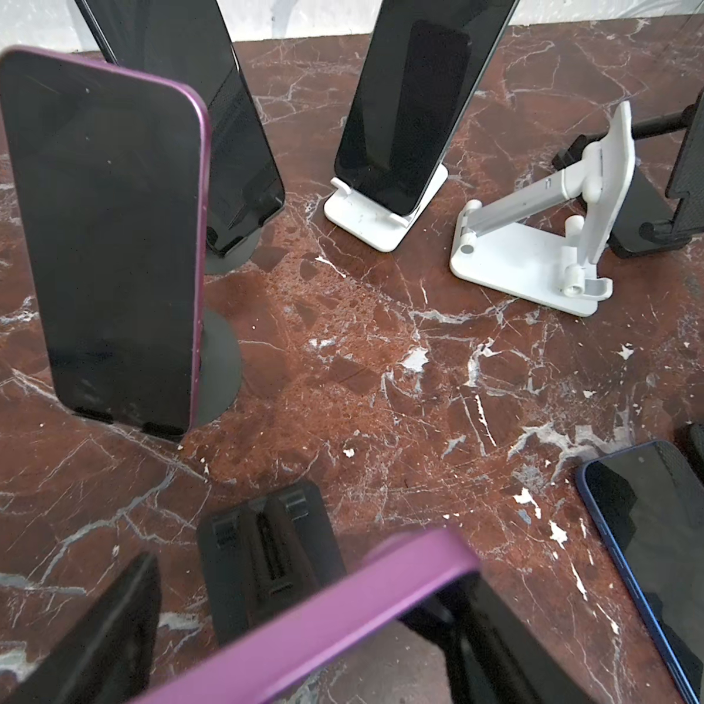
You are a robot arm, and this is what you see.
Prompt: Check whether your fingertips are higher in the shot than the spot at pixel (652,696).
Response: yes

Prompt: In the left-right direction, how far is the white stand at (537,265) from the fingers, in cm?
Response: 18.4 to the right

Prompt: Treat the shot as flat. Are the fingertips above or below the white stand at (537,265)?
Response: below

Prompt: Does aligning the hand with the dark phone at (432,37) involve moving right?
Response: yes

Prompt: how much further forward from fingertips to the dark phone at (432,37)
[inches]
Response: 8.5

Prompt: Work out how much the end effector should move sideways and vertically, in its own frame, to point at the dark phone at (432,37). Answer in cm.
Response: 7.7 to the right; 13.6 up

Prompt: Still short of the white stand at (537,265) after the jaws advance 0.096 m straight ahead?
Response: yes

